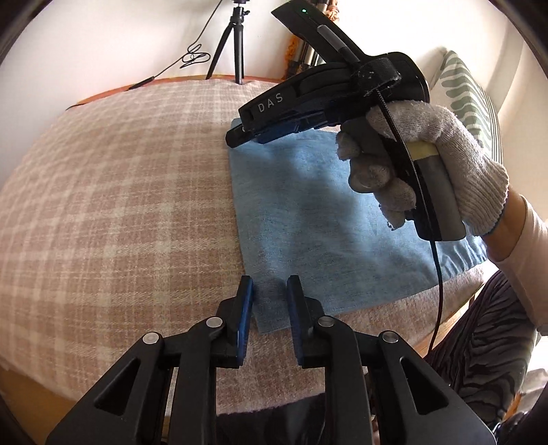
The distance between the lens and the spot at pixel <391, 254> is 167 mm.
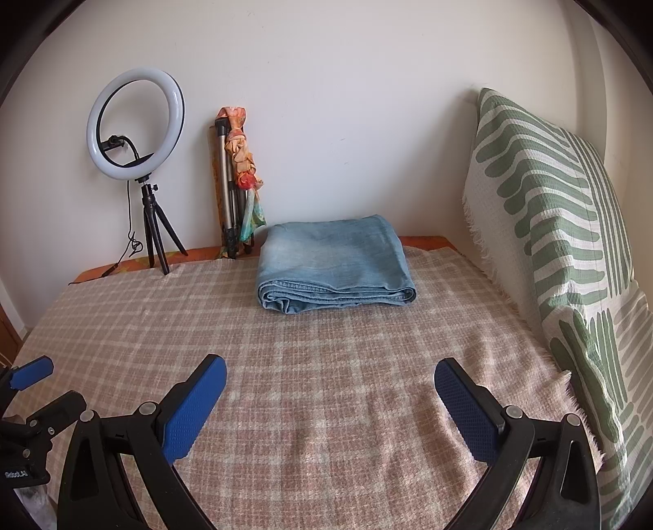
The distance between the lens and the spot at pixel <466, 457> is 182 mm.
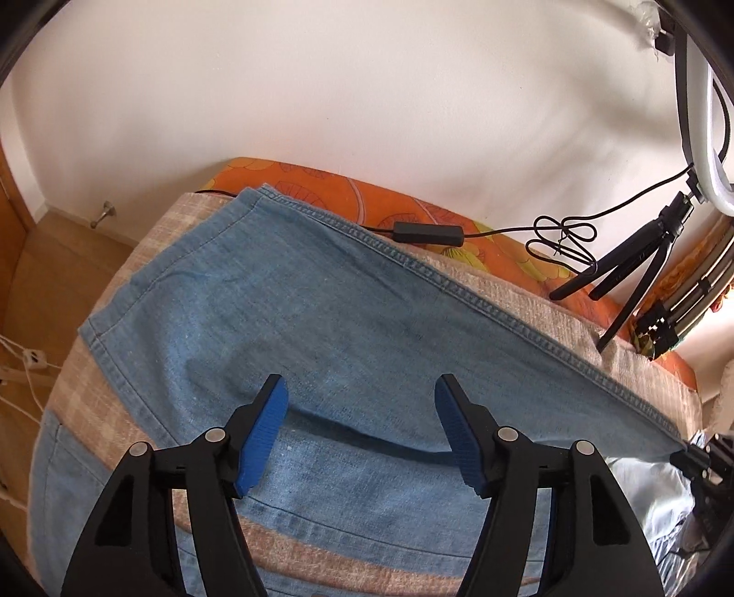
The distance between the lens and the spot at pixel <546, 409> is 183 mm.
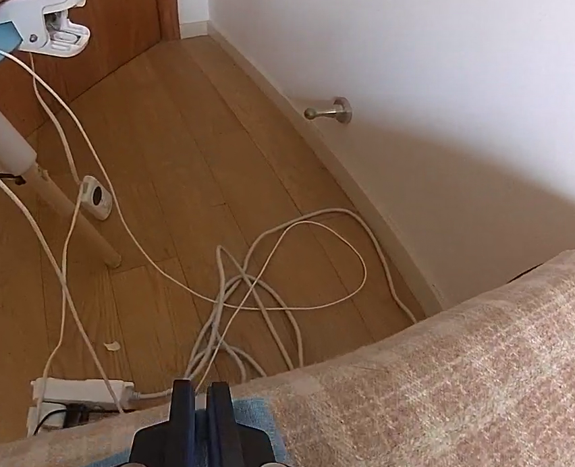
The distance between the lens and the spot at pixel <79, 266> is 610 mm.
